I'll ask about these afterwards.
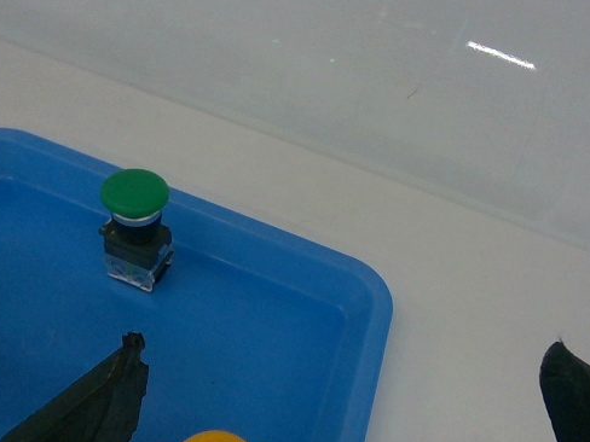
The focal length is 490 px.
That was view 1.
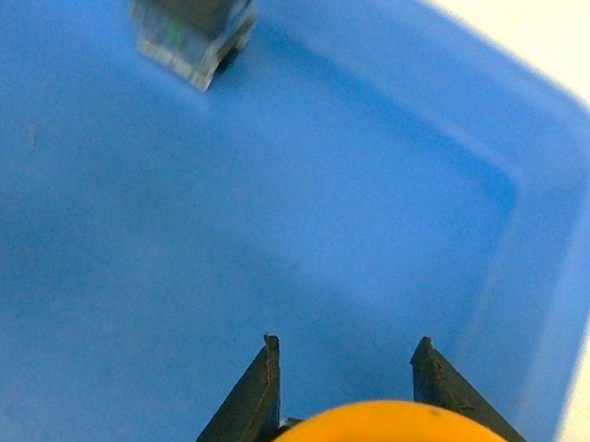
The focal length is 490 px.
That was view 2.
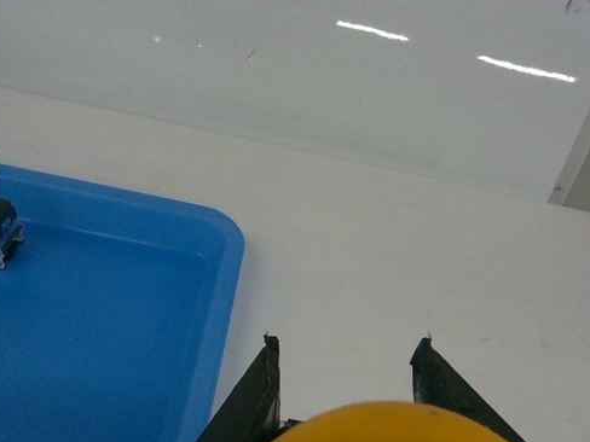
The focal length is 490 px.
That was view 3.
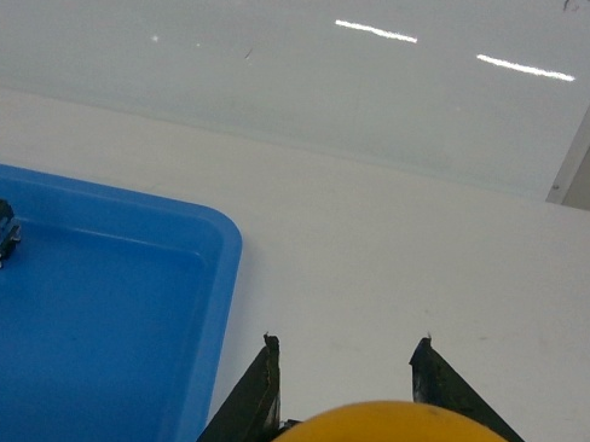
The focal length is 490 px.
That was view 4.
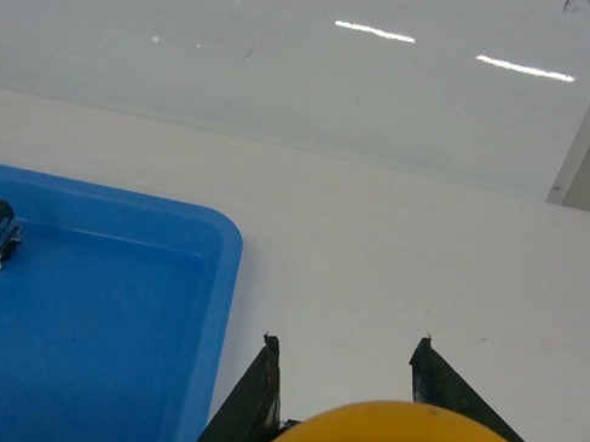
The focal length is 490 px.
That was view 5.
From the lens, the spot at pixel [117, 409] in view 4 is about 265mm away.
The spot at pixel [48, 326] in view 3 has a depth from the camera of 296mm.
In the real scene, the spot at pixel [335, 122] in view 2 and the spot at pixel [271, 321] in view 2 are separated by 76mm, point to point.
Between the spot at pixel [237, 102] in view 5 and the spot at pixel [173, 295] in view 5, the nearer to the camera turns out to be the spot at pixel [173, 295] in view 5.
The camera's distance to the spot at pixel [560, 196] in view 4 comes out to 568mm.
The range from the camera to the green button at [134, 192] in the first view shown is 274mm.
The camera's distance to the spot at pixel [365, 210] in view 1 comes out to 437mm.
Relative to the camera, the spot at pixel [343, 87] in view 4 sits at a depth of 511mm.
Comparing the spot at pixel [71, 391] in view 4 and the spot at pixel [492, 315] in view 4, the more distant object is the spot at pixel [492, 315] in view 4.
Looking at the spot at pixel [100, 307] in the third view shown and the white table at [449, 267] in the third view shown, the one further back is the white table at [449, 267] in the third view shown.
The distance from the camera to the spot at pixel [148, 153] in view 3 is 457mm.
